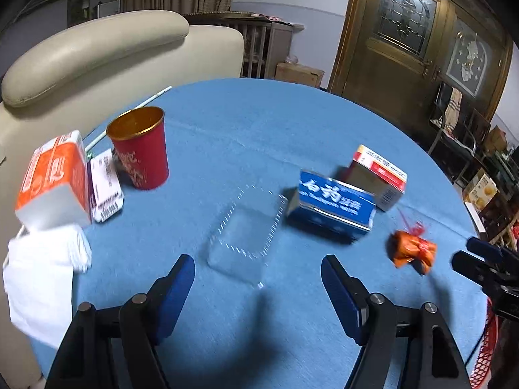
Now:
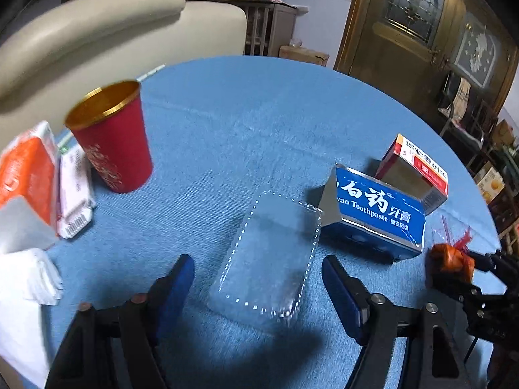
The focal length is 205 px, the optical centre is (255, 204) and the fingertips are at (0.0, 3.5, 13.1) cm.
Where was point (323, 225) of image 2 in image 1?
[290, 211]
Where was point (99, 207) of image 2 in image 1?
[126, 200]
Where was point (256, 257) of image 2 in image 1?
[240, 233]
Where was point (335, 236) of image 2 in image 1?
[300, 219]
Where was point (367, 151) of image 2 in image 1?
[337, 160]
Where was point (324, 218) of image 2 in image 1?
[291, 206]
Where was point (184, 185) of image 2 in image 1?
[191, 185]
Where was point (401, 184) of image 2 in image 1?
[363, 184]
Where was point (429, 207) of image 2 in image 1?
[388, 202]
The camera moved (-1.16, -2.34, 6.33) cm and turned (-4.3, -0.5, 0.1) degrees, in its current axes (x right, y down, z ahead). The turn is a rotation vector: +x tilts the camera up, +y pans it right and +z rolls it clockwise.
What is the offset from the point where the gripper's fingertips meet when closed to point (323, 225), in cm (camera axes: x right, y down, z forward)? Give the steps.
In image 1: (290, 211)
Lens distortion: too large to triangulate
Depth by eye ≈ 14.0 cm
Right of the camera ≈ 4.9 cm
Down from the camera ≈ 1.5 cm
From the fingertips = (right, down, depth) - fingertips = (4.9, 1.5, 14.0) - (0.0, 3.5, 13.1) = (4.9, -2.0, 0.9) cm
Between the fingers? maybe
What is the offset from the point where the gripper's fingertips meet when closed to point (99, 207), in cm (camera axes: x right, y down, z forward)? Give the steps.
In image 1: (126, 200)
Lens distortion: too large to triangulate
Depth by eye ≈ 14.9 cm
Right of the camera ≈ -14.4 cm
Down from the camera ≈ 0.3 cm
From the fingertips = (right, down, depth) - fingertips = (-14.4, 0.3, 14.9) - (0.0, 3.5, 13.1) = (-14.4, -3.2, 1.8) cm
Between the fingers? no
